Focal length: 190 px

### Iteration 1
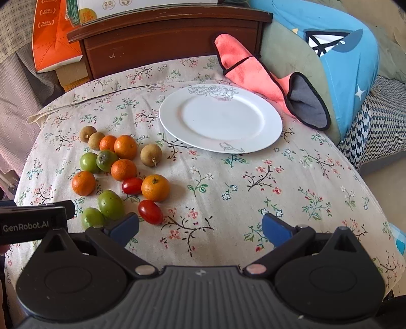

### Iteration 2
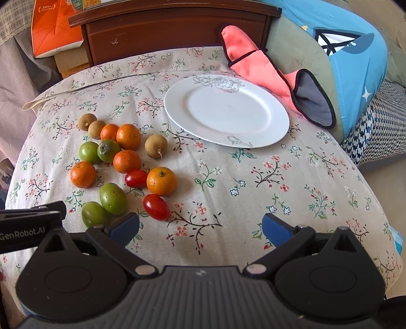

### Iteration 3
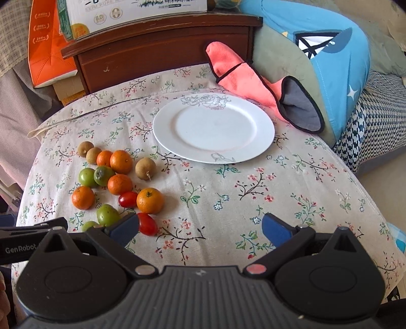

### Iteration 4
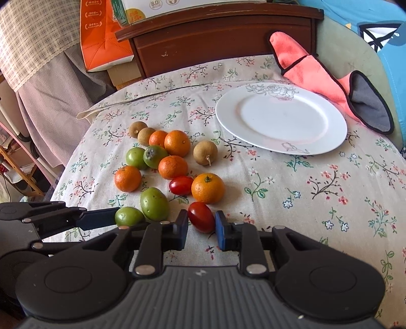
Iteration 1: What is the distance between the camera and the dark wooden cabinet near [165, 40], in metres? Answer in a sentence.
The range from the camera to the dark wooden cabinet near [165, 40] is 0.360 m.
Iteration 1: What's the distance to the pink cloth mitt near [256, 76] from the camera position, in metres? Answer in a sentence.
The photo places the pink cloth mitt near [256, 76] at a depth of 0.380 m.
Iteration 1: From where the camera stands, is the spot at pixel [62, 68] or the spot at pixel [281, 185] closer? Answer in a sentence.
Out of the spot at pixel [62, 68] and the spot at pixel [281, 185], closest to the camera is the spot at pixel [281, 185].
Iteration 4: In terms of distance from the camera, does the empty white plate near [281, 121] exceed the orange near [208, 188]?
yes
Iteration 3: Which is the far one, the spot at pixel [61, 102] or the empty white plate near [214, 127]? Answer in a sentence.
Of the spot at pixel [61, 102] and the empty white plate near [214, 127], the one farther from the camera is the spot at pixel [61, 102].
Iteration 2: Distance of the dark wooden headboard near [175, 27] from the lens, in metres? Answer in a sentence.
The photo places the dark wooden headboard near [175, 27] at a depth of 0.334 m.
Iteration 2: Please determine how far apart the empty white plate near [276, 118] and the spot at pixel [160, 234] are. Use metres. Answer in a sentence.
The distance separating the empty white plate near [276, 118] and the spot at pixel [160, 234] is roughly 0.246 m.
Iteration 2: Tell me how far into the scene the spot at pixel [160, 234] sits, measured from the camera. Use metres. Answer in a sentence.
The camera is separated from the spot at pixel [160, 234] by 0.177 m.
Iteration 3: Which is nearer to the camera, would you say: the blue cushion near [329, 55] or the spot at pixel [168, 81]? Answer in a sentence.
Of the spot at pixel [168, 81] and the blue cushion near [329, 55], the one nearer the lens is the blue cushion near [329, 55].
